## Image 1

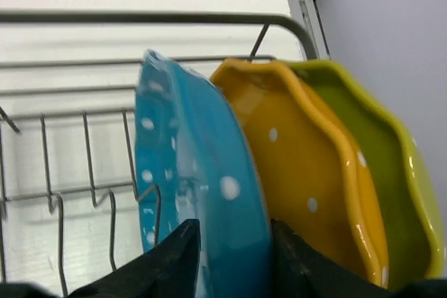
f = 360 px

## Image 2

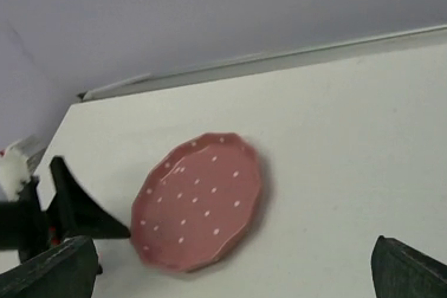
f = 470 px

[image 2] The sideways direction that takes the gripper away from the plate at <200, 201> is right.
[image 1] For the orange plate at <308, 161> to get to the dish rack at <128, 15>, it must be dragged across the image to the left.
